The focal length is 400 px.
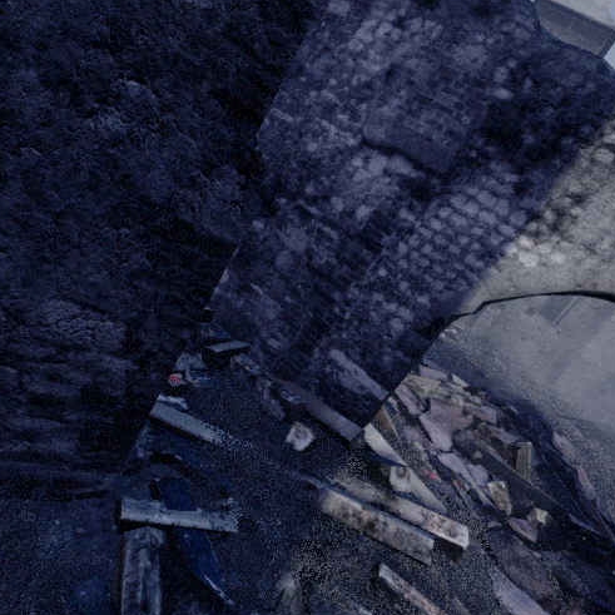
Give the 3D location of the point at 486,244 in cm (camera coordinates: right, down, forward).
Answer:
(156, -54, 353)

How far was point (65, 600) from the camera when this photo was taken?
6.02ft

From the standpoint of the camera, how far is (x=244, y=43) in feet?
5.09

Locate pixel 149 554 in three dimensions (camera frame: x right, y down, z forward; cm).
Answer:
(-88, 137, 221)

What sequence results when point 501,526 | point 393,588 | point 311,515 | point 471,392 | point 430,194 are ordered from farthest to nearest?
1. point 471,392
2. point 501,526
3. point 430,194
4. point 311,515
5. point 393,588

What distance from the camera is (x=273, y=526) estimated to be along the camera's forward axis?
2.66 meters

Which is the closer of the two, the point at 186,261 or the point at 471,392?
the point at 186,261

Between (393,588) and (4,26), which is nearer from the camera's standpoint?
(4,26)

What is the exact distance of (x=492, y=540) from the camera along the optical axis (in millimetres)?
4202

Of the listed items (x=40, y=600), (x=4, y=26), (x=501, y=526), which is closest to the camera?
(x=4, y=26)

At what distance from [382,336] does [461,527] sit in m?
1.79

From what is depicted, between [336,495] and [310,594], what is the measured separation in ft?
2.51

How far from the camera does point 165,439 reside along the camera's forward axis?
10.0 feet

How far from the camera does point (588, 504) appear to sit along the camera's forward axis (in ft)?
19.9

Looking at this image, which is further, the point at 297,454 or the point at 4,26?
the point at 297,454

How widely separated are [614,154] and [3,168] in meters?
3.93

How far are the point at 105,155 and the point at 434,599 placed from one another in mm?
3714

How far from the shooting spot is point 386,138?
3.83 m

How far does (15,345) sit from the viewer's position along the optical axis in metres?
1.78

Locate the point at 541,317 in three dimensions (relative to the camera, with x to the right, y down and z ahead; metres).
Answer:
(11.33, 0.50, 19.63)

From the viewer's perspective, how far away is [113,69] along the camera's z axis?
142cm

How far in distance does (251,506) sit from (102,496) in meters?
1.00

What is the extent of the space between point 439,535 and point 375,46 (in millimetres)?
4435
